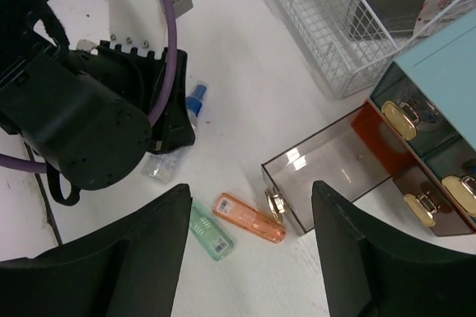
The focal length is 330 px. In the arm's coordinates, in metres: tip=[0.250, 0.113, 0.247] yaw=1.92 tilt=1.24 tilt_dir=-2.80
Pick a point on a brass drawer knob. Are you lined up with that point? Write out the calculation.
Brass drawer knob: at (464, 188)
Going straight down, the gripper lands at: (253, 238)
Gap right in the picture ≈ 0.170 m
Gap up in the picture ≈ 0.025 m
Picture right, in the arm's axes = (cos(yaw), sin(yaw)) = (cos(1.92), sin(1.92)) = (-0.342, 0.940)
Picture up, in the arm's axes = (-sin(yaw), cos(yaw)) = (-0.940, -0.342)
Move = gap right × picture right + gap up × picture up = 0.170 × (-0.342, 0.940) + 0.025 × (-0.940, -0.342) = (-0.082, 0.151) m
Goal = tip + move = (0.250, 0.113) + (-0.082, 0.151) = (0.168, 0.264) m
Distance to move = √((-0.082)² + 0.151²) = 0.172 m
Lined up (within 0.02 m)? 0.172 ≥ 0.02, so no
